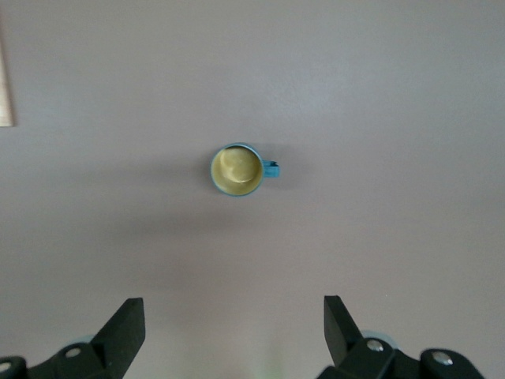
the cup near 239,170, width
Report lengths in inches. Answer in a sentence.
For the cup near 239,170, the width is 3.6 inches.
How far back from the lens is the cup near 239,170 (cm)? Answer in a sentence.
The distance from the camera to the cup near 239,170 is 55.1 centimeters.
